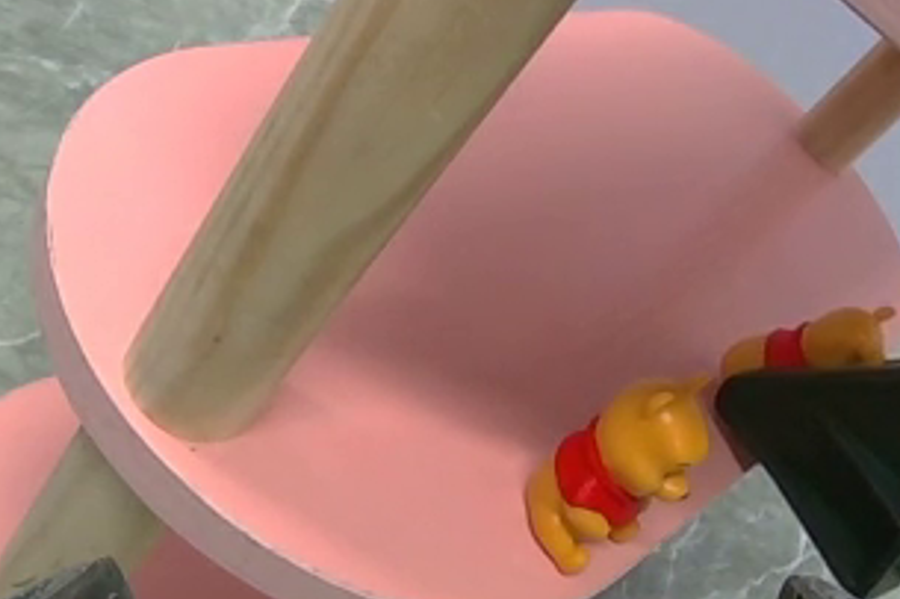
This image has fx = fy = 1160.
### what is distance of the wooden post at (886, 81) to the camera
Roughly 48.1 centimeters

### Estimate the actual length of the small yellow bear toy at (650, 435).
Roughly 5.0 centimeters

### Width across the small yellow bear toy at (650, 435), please.
Roughly 2.1 centimeters

### Tell me how far it is between the wooden post at (886, 81) and the small yellow bear toy at (650, 435).
Roughly 30.1 centimeters

### Seen from the camera, which is farther off, the small yellow bear toy at (650, 435) or the small orange bear at (845, 337)?
The small orange bear

